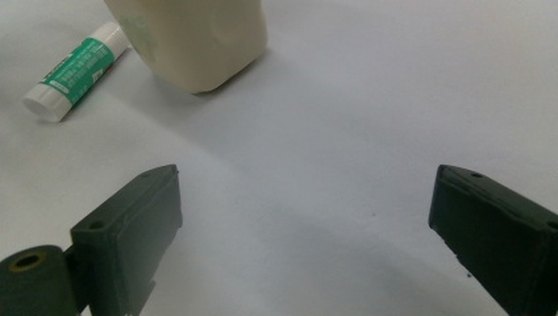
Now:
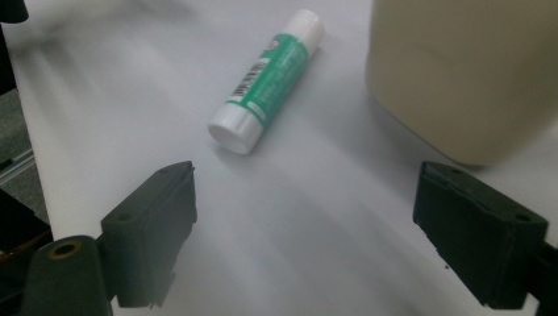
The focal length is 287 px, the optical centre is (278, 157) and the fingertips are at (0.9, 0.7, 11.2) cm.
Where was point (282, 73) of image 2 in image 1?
[83, 62]
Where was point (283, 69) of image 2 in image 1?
[83, 59]
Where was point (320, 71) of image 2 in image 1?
[127, 63]
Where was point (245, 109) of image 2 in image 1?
[48, 86]
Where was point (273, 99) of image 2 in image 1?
[75, 80]
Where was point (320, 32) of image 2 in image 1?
[123, 37]
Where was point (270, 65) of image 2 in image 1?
[72, 57]
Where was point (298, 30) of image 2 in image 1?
[101, 35]
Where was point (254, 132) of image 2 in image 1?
[57, 101]
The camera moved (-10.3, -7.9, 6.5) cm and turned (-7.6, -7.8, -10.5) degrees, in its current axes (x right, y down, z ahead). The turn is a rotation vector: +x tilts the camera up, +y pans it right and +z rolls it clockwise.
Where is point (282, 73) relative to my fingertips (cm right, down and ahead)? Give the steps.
Match in image 1: (83, 62)
Lens distortion: small
Corrected for the turn = (83, 62) rotated by (7.6, 7.8, 10.5) degrees = (149, -4)
Disparity in x = 149 - 282 = -133 px
Pixels from centre = 149 - 278 = -129 px
Depth = (focal length * move right - pixels from centre * move ahead) / disparity = (287 * (-10.3) - (-129) * 6.5) / (-133) = (-2956.1 - (-838.5)) / (-133) = -2117.6 / (-133) = 15.9 cm
Right of the camera = (x - centre x) * depth / focal length = (282 - 278) * 15.9 / 287 = 0.2 cm
Down from the camera = (y - centre y) * depth / focal length = (73 - 157) * 15.9 / 287 = -4.7 cm
Offset = (right, down, depth) - fingertips = (0.2, -4.7, 15.9) - (0.9, 0.7, 11.2) = (-0.7, -5.4, 4.7) cm
Between the fingers? no
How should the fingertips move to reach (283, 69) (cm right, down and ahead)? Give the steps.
Match in image 1: (83, 59)
Lens distortion: small
Corrected for the turn = (83, 59) rotated by (7.6, 7.8, 10.5) degrees = (149, -7)
Disparity in x = 149 - 283 = -134 px
Pixels from centre = 149 - 278 = -129 px
Depth = (focal length * move right - pixels from centre * move ahead) / disparity = (287 * (-10.3) - (-129) * 6.5) / (-134) = (-2956.1 - (-838.5)) / (-134) = -2117.6 / (-134) = 15.8 cm
Right of the camera = (x - centre x) * depth / focal length = (283 - 278) * 15.8 / 287 = 0.3 cm
Down from the camera = (y - centre y) * depth / focal length = (69 - 157) * 15.8 / 287 = -4.8 cm
Offset = (right, down, depth) - fingertips = (0.3, -4.8, 15.8) - (0.9, 0.7, 11.2) = (-0.6, -5.5, 4.6) cm
Between the fingers? no
